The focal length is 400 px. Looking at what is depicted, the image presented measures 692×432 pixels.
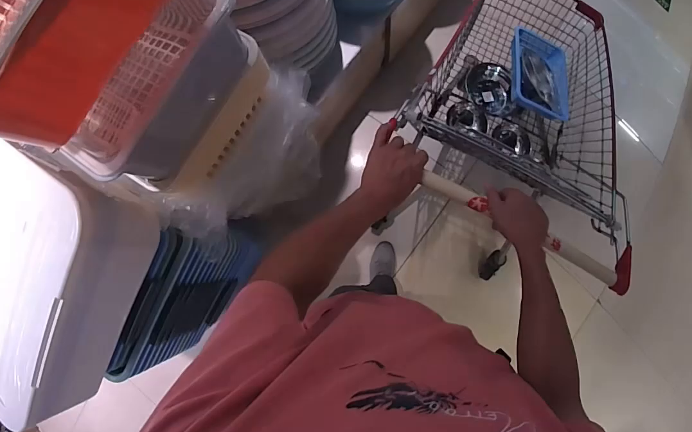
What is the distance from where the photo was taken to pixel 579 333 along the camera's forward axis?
4.726ft

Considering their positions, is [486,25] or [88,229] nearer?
[88,229]

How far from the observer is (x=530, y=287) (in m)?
0.496

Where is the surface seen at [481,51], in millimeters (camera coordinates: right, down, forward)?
(444, -540, 1145)

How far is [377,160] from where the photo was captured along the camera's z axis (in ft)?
1.912

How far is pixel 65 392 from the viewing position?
501 millimetres

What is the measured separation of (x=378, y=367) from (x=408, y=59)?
1.547 m

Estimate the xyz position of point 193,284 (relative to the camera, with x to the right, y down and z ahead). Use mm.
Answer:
(-339, 149, 824)

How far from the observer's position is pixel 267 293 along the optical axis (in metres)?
0.373

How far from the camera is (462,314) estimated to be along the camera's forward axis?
147.9 centimetres

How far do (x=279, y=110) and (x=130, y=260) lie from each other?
411mm

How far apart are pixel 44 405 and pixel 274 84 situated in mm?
726

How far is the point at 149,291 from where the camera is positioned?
711 mm

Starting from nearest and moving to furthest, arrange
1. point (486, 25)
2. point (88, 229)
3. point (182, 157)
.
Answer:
point (88, 229), point (182, 157), point (486, 25)

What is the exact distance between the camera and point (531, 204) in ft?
1.843

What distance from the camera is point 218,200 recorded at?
0.734 meters

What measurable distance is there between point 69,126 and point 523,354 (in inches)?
23.60

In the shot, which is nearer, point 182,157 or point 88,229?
point 88,229

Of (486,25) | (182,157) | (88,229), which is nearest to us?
(88,229)

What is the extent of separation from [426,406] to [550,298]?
278mm

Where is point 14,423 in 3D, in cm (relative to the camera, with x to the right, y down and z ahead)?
(-54.8, 33.0, 40.8)

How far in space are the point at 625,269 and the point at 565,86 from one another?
0.704 metres
